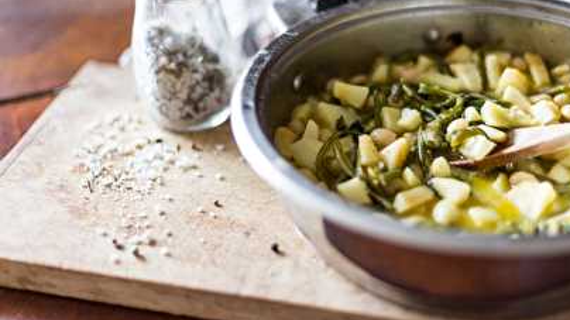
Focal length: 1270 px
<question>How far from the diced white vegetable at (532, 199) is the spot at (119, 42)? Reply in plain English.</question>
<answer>That's roughly 34.4 cm.</answer>
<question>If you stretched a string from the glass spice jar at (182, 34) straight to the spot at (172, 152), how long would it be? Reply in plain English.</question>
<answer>They're about 7.1 cm apart.</answer>
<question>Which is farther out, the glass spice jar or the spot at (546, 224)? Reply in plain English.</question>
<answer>Farther: the glass spice jar</answer>
